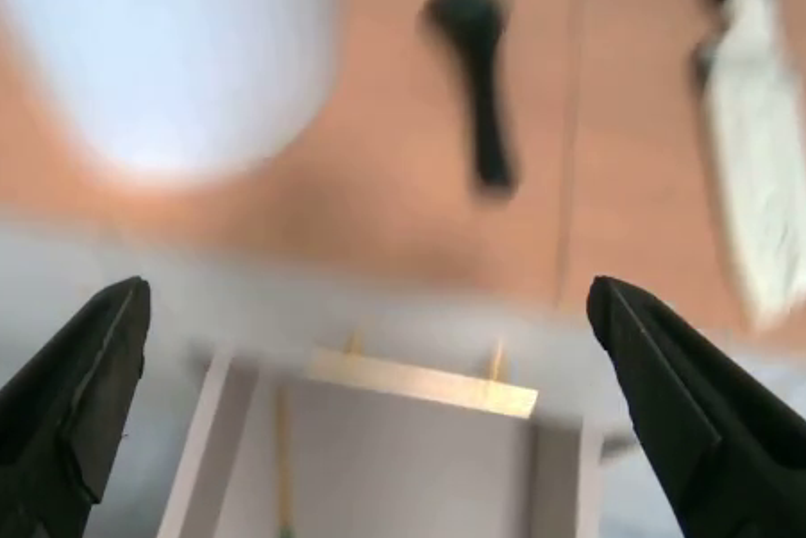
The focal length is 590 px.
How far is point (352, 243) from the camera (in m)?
0.268
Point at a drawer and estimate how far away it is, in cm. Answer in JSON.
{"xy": [445, 494], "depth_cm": 61.7}
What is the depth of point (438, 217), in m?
0.272
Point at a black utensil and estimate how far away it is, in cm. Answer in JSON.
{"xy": [472, 15], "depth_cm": 32.1}
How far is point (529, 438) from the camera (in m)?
0.628
